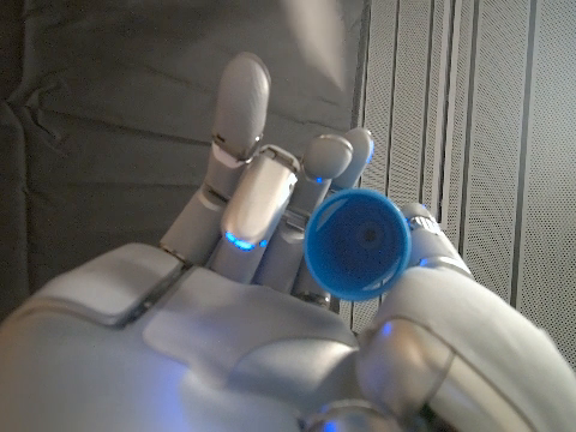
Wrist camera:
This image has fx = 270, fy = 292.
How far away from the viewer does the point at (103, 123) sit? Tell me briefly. Maybe 43.5 cm.
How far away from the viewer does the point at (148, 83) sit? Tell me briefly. Maybe 47.4 cm.
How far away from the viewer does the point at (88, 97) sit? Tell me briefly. Maybe 41.9 cm.
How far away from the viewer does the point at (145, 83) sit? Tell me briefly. Maybe 47.2 cm.
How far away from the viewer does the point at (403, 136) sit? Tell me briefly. Maybe 102.3 cm.
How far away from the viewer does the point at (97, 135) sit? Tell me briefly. Maybe 43.1 cm.
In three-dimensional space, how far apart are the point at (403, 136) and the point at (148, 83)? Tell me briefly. roughly 87.7 cm
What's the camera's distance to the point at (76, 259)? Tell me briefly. Somewhere near 42.5 cm.
